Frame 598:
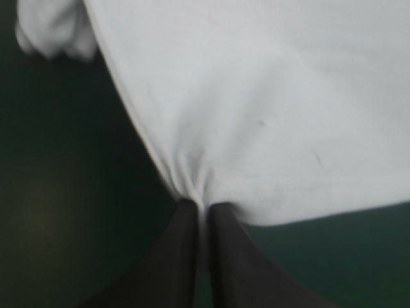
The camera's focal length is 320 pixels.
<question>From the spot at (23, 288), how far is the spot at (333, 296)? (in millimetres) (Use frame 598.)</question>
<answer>About 226 millimeters, straight-line.</answer>
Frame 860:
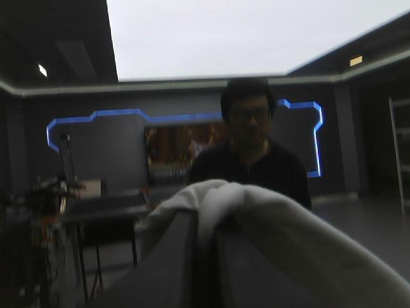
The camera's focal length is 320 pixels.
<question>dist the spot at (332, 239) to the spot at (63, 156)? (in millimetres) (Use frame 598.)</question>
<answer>That's roughly 210 millimeters.</answer>
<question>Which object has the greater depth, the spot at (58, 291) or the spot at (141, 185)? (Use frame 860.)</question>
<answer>I'd go with the spot at (141, 185).</answer>
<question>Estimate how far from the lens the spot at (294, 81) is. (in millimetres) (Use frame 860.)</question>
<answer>4558 millimeters or so.</answer>
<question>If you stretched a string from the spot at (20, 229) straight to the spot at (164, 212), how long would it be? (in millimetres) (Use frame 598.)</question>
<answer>They're about 103 millimeters apart.</answer>
